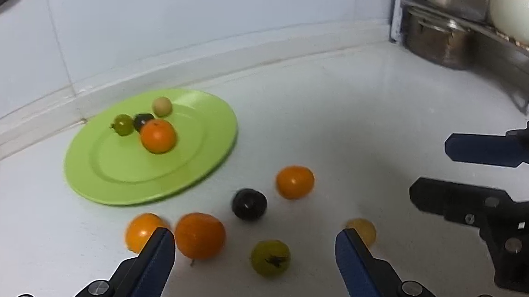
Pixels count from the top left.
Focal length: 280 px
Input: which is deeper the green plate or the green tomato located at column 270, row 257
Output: the green plate
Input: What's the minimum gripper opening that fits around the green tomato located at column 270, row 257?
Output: Looks like 1.1 inches.
